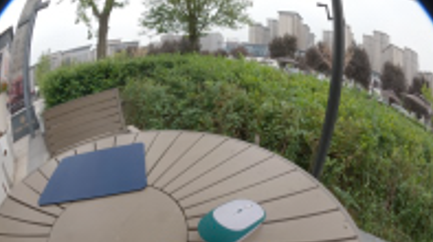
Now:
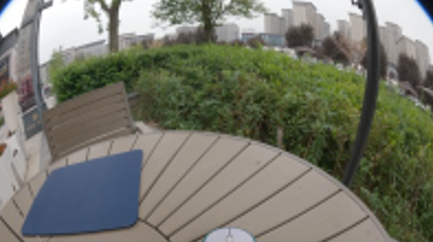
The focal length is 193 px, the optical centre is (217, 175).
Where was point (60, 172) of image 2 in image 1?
[71, 159]
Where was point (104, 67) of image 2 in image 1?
[92, 73]
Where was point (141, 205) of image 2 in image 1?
[148, 177]
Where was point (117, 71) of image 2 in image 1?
[104, 78]
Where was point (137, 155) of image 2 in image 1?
[139, 146]
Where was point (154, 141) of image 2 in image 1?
[152, 137]
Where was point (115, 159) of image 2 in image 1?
[120, 149]
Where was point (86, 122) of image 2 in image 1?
[83, 123]
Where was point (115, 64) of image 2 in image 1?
[103, 71]
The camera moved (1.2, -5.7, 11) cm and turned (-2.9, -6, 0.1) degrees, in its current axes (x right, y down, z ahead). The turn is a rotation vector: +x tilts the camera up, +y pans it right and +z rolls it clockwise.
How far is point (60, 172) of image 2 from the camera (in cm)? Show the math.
In image 1: (71, 159)
Lens distortion: too large to triangulate
Depth by eye ~ 32.6 cm
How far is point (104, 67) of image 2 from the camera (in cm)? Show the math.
In image 1: (92, 73)
Lens distortion: too large to triangulate
Depth by eye ~ 228.6 cm
